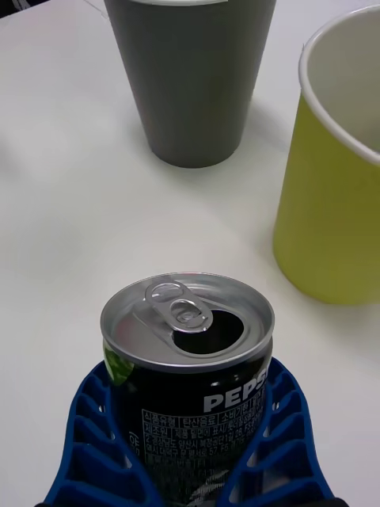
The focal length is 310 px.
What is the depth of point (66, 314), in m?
0.361
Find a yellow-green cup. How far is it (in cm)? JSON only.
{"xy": [333, 215], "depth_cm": 23.6}
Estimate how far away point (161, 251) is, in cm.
40.4
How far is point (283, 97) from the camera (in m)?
0.544
